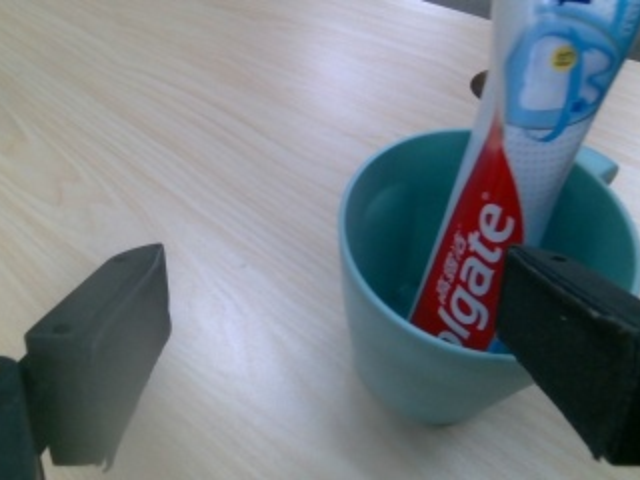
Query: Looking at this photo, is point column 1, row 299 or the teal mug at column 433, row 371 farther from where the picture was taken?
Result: Point column 1, row 299.
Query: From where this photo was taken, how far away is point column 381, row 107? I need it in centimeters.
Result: About 32.5 centimeters.
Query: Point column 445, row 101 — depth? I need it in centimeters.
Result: About 32.5 centimeters.
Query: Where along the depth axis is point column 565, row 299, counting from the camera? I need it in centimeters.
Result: About 7.6 centimeters.
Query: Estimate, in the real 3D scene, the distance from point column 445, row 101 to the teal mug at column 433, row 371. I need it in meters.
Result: About 0.250 meters.
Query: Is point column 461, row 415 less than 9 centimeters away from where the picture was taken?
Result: No.
